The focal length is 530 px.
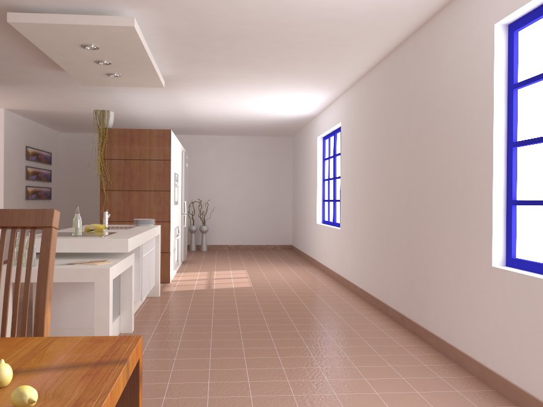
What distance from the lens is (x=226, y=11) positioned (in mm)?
3974

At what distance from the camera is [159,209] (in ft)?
22.6

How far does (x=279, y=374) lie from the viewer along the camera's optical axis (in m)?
3.33

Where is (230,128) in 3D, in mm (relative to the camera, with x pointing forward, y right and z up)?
(10522, -802, 1479)

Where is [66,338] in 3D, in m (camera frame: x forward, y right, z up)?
(1.33, -0.52, -0.34)

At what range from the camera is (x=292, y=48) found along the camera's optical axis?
4.94 meters

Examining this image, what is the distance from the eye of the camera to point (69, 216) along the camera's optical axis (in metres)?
11.4

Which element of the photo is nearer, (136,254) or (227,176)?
(136,254)

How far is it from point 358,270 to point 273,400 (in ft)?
11.3

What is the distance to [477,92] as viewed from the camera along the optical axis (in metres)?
3.36

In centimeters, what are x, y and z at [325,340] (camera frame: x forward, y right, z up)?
(417, 42, -107)

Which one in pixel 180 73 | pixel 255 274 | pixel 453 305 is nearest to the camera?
pixel 453 305

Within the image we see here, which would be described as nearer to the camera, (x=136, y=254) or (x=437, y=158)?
(x=437, y=158)

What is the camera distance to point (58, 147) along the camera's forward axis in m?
11.2

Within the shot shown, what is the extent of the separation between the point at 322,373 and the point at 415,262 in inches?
58.1

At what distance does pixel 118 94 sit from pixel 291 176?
5.37 metres

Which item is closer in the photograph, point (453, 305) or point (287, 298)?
point (453, 305)

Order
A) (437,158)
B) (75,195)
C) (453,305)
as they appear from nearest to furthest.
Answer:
(453,305), (437,158), (75,195)

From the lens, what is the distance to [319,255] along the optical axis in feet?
28.2

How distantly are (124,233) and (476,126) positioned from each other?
286cm

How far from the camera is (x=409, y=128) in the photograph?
179 inches

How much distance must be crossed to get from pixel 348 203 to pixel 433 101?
2.74 metres

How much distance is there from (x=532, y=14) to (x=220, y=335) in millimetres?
3101
